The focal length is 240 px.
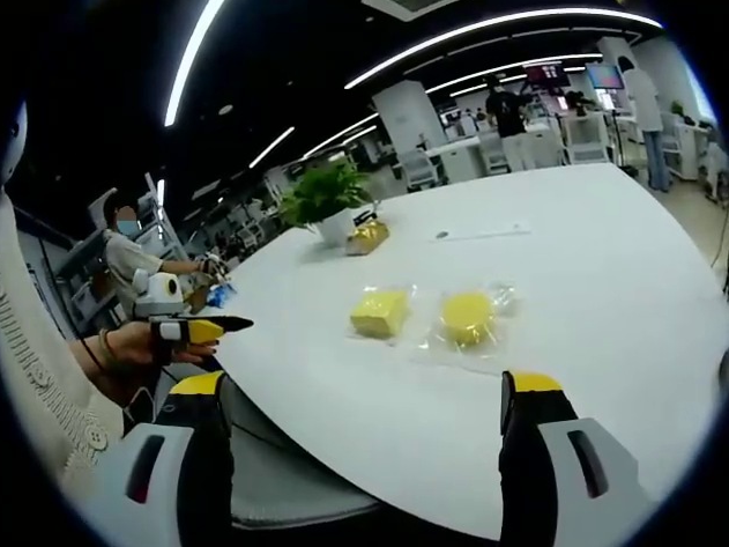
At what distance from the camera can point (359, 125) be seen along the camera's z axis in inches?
193.02

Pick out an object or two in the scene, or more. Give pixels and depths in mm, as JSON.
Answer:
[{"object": "square block", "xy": [379, 311], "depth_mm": 408}, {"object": "potted green plant", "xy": [326, 198], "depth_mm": 867}, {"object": "gold foil packet", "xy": [367, 235], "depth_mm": 770}]

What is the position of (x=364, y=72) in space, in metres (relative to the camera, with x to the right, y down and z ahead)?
(0.000, -3.484, 3.176)

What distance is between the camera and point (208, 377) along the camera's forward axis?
0.087m

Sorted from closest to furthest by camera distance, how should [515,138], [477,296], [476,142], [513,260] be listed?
[477,296] < [513,260] < [515,138] < [476,142]

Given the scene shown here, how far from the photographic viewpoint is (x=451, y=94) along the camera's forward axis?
14.386 feet

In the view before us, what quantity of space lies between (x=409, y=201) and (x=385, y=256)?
0.550 metres

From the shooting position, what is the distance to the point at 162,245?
181.4 cm

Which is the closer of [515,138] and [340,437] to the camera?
[340,437]

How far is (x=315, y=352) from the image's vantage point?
45.1 cm

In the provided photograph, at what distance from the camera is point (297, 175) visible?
5.087 m

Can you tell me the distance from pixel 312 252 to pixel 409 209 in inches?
18.58

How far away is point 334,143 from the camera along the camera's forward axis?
4983 mm

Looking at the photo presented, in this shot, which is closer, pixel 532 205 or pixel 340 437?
pixel 340 437

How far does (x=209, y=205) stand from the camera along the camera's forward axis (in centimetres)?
464.6

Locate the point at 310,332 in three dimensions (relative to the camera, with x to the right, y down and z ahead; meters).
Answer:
(-0.120, 0.131, 0.522)

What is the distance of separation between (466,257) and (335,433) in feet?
1.409

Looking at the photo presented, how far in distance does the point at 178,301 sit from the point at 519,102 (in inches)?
124.68
